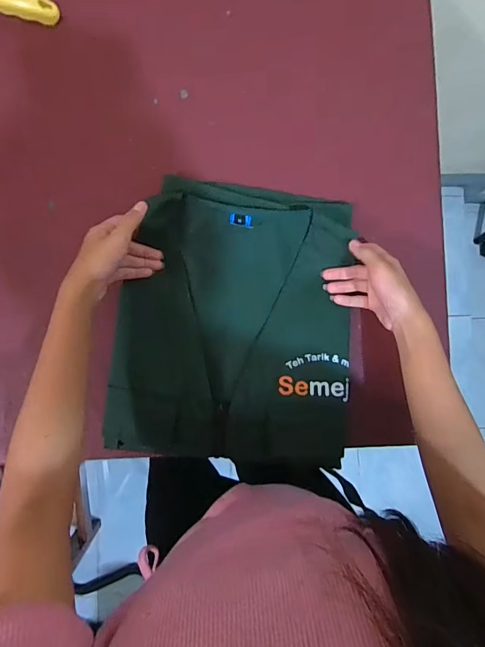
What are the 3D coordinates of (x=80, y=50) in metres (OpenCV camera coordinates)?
(-0.198, -0.333, 0.493)

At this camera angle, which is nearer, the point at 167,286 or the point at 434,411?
the point at 434,411

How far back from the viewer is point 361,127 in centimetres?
49.8

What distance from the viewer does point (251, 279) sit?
0.486 meters

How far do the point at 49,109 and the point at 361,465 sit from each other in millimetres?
1211

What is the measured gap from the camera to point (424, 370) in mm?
407

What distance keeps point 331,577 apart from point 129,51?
1.921 feet

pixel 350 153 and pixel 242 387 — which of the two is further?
pixel 350 153

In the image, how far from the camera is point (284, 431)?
0.465 metres

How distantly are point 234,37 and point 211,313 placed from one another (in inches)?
13.55

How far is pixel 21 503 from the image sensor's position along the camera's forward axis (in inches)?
11.72

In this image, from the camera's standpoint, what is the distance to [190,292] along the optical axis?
0.471 metres

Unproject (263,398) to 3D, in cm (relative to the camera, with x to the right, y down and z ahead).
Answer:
(2.4, 8.7, 46.8)

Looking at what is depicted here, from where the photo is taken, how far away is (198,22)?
0.498m

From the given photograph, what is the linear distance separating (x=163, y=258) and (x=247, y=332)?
0.132m

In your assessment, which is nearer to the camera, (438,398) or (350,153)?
(438,398)

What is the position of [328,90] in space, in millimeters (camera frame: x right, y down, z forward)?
(106, -286, 495)

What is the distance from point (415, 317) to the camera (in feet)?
1.360

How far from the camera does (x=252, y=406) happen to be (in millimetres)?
465

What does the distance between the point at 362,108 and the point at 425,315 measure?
268 millimetres

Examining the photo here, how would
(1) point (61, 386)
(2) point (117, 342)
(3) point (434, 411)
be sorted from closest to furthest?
(1) point (61, 386)
(3) point (434, 411)
(2) point (117, 342)

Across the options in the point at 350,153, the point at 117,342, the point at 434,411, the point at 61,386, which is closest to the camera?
the point at 61,386

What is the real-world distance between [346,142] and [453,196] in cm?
103.9
